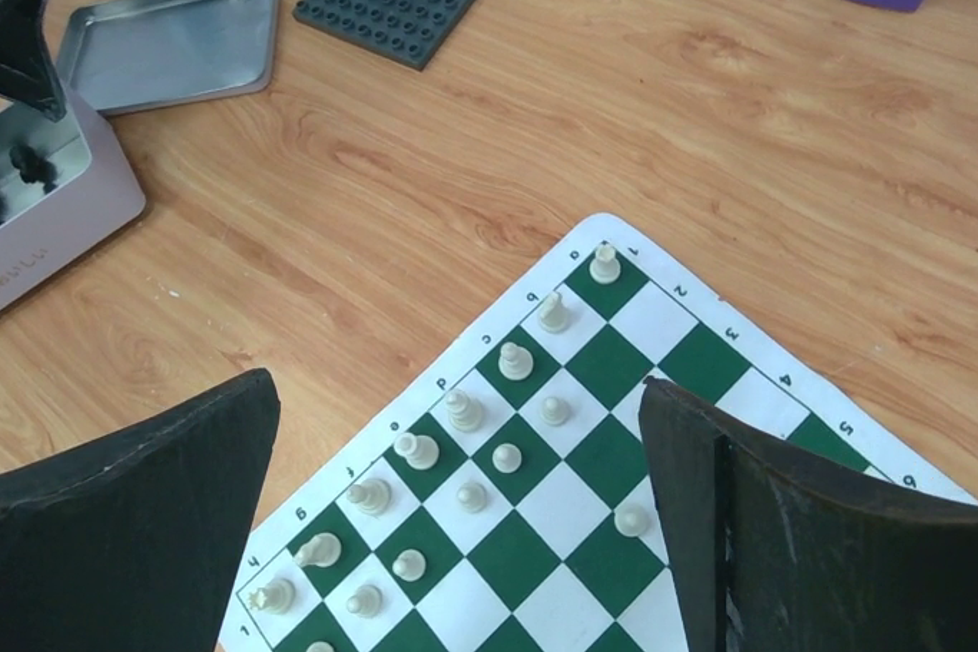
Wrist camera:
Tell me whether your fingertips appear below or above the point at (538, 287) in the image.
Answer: below
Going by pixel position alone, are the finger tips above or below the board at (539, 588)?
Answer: above
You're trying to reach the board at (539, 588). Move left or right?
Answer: right
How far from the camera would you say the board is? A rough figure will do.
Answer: about 0.32 m
